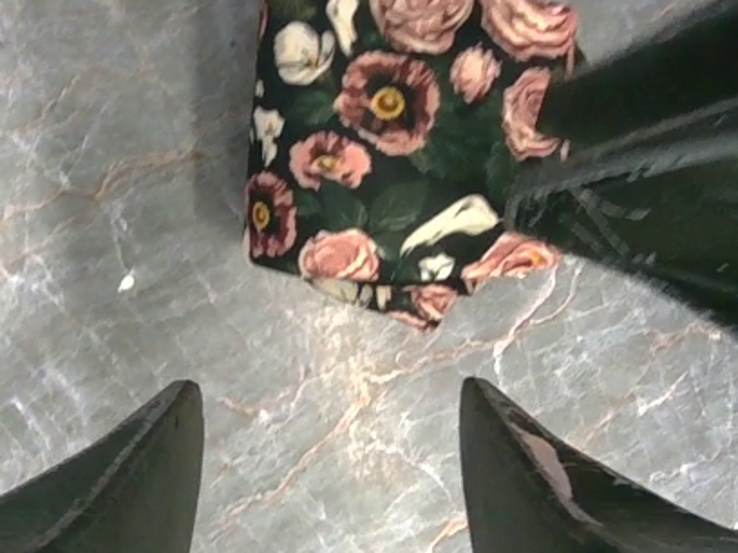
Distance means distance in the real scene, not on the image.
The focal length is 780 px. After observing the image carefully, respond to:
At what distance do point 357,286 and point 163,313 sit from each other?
0.07 metres

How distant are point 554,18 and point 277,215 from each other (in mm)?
78

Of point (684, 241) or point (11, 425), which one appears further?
point (11, 425)

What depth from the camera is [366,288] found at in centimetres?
18.6

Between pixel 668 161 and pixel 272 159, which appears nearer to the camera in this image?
pixel 668 161

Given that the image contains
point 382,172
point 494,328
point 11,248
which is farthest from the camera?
point 494,328

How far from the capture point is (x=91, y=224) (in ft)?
0.69

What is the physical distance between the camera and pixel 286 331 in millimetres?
236

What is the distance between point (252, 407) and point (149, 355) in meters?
0.04

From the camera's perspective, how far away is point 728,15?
138 millimetres

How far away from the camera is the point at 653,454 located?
0.30 metres

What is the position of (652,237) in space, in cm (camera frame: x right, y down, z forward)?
(4.9, -0.7, 13.8)

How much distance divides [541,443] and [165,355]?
5.64 inches

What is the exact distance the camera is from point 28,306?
209mm

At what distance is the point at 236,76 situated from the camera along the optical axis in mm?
216

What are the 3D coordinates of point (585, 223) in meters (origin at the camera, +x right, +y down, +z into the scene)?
(0.038, -0.009, 0.141)

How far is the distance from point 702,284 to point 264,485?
6.00 inches

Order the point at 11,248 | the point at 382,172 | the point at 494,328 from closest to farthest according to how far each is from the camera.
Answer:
the point at 382,172, the point at 11,248, the point at 494,328

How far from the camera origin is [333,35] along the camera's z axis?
0.17m

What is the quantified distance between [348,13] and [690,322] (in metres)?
0.19

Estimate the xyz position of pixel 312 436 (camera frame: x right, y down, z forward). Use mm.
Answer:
(-18, 51, 246)

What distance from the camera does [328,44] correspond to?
17.3 centimetres

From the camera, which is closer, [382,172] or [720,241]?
[720,241]
